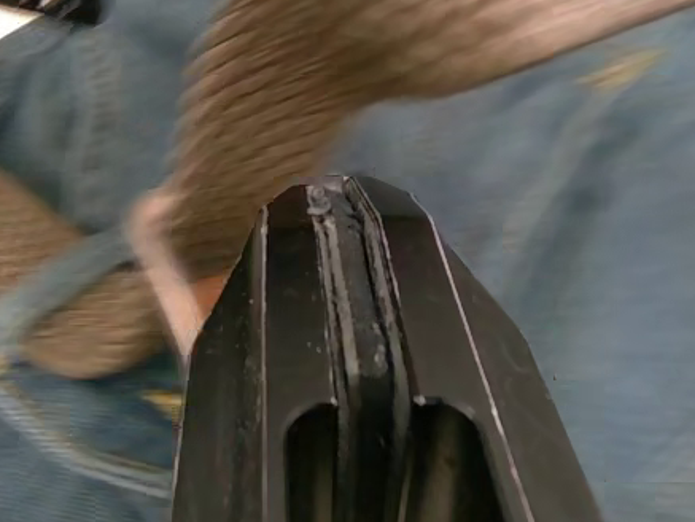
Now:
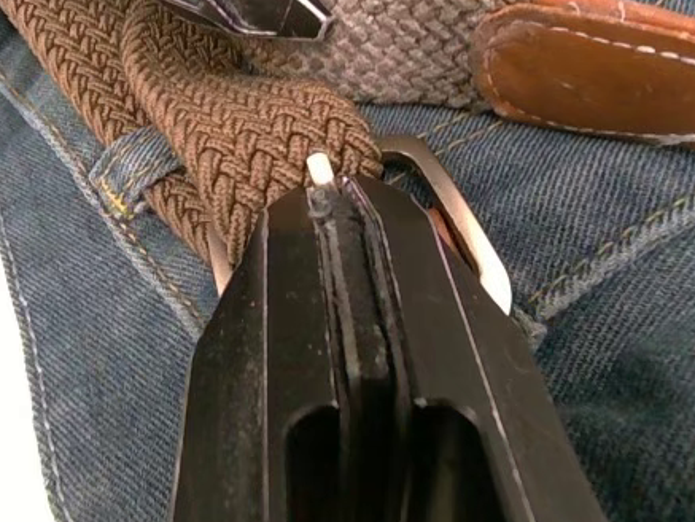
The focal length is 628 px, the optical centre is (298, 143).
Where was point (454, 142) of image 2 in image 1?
hidden
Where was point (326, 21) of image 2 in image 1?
moved
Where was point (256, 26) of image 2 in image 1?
moved
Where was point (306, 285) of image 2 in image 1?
on the gripper
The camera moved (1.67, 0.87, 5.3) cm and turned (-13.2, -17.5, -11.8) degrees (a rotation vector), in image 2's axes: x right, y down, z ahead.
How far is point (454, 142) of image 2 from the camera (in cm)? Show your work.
Match in image 1: hidden, so can't triangulate
Depth by eye ≈ 11.5 cm
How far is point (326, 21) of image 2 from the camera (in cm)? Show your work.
Match in image 1: it moved, so can't triangulate
Depth by eye ≈ 11.4 cm
